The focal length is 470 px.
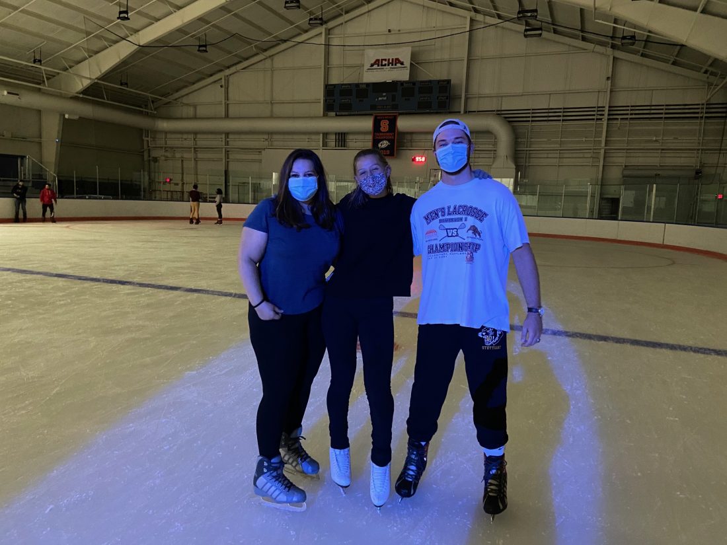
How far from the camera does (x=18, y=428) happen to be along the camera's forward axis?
2.13 m

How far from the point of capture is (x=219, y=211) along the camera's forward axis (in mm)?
16422

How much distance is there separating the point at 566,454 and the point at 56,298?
15.4 ft

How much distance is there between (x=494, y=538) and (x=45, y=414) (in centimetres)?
211

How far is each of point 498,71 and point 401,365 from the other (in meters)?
18.2

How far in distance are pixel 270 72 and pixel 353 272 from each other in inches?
871

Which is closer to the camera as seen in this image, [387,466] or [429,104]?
[387,466]

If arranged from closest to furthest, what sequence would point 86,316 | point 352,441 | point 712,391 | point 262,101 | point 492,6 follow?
point 352,441 < point 712,391 < point 86,316 < point 492,6 < point 262,101

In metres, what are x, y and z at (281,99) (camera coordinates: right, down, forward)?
(-3.71, -7.87, 21.34)

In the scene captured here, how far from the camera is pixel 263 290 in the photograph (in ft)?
5.36

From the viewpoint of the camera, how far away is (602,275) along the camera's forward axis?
698 centimetres

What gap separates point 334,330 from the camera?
1.65 m

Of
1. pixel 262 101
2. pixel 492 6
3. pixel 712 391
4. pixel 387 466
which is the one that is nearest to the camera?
pixel 387 466

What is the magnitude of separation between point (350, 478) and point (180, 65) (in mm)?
22453

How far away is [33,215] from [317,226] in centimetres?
1827

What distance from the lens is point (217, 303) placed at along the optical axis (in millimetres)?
4617

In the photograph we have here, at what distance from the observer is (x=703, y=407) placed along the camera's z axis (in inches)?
99.0

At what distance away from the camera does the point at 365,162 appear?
1.60 metres

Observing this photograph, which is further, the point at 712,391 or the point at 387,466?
the point at 712,391

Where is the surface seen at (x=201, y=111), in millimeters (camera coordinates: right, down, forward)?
(-7784, -7736, 22609)

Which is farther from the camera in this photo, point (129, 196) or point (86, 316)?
point (129, 196)

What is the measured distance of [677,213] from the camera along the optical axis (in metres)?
12.8

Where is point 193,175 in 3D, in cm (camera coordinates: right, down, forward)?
(-840, -480, 2317)
